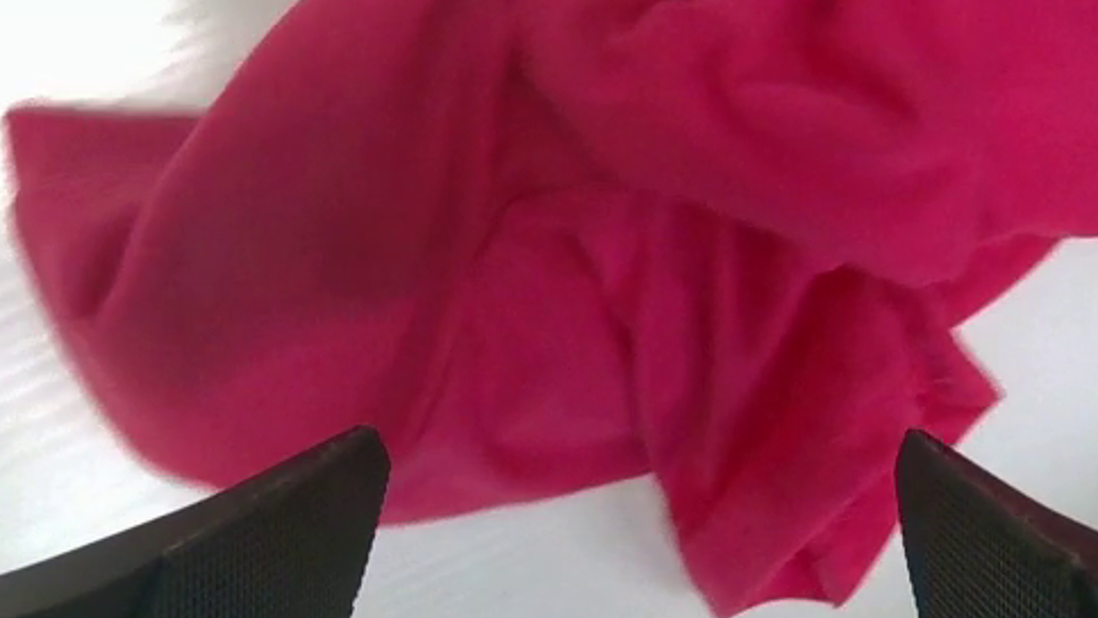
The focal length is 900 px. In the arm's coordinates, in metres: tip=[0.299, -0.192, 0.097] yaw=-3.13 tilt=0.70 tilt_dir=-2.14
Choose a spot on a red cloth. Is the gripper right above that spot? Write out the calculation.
Red cloth: at (739, 176)
Where the gripper would land: (521, 327)
Error right in the image ~ 0.041 m
Error up in the image ~ 0.037 m
Image right, in the arm's axes = (cos(yaw), sin(yaw)) = (cos(-3.13), sin(-3.13)) = (-1.000, -0.012)
Image up, in the arm's axes = (-sin(yaw), cos(yaw)) = (0.012, -1.000)
Move = error right * image right + error up * image up = 0.041 * (-1.000, -0.012) + 0.037 * (0.012, -1.000) = (-0.041, -0.037) m
Goal = tip + move = (0.299, -0.192) + (-0.041, -0.037) = (0.258, -0.229) m
Distance to move = sqrt((-0.041)**2 + (-0.037)**2) = 0.055 m
Lined up (within 0.02 m)? 0.055 >= 0.02, so no
